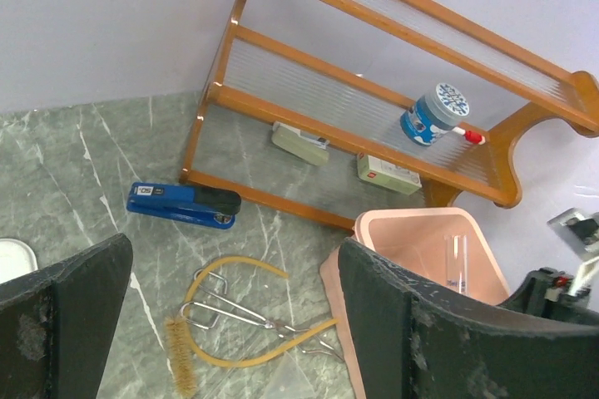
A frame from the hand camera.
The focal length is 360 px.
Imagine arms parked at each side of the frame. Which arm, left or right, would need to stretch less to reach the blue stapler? left
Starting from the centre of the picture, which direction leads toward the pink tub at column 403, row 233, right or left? right
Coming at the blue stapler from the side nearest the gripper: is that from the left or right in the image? right
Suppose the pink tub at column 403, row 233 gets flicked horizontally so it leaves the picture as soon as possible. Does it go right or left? right
